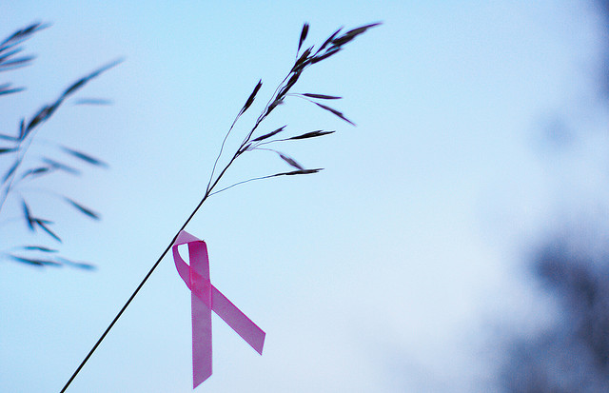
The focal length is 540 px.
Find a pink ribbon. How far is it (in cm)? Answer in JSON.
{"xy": [206, 304], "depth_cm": 29.1}
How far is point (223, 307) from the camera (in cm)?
29.3
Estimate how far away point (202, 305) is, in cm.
29.1
